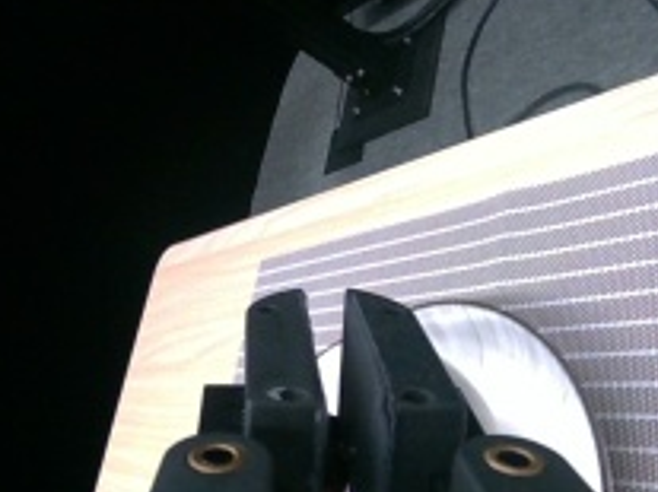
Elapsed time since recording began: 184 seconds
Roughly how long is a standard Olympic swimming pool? 50 metres
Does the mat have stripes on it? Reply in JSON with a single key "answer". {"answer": "yes"}
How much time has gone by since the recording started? 184 seconds
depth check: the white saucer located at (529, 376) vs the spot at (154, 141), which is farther The spot at (154, 141).
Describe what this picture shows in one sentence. A dark two-fingered gripper is held over a round white object with a dark rim, on a striped grey mat on a light wooden table.
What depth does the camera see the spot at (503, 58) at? The spot at (503, 58) sits about 1393 millimetres away.
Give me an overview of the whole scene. The view looks down past a black gripper at a pale wooden table with a grey and white striped mat, where a round, shiny white item sits partly hidden by the gripper. Beyond the table there is a grey floor with dark cables and a black structure with bolts. The left side of the view is almost entirely black.
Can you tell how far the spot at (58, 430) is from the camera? Looks like 1165 millimetres.
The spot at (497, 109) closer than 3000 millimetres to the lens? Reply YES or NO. YES
